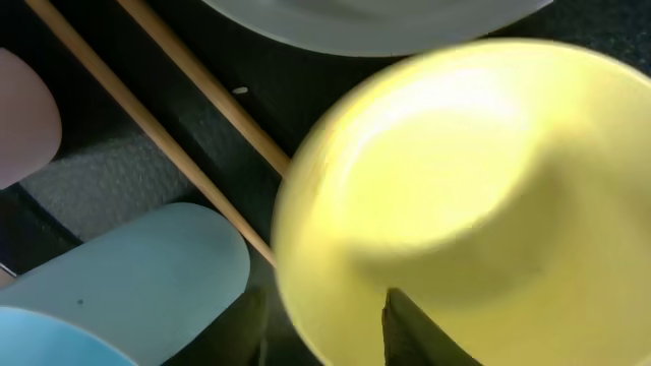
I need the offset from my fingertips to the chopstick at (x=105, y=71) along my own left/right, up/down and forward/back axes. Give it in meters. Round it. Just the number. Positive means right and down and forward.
[-0.09, -0.06, +0.07]
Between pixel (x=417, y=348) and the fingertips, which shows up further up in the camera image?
the fingertips
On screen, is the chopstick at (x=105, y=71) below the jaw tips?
no
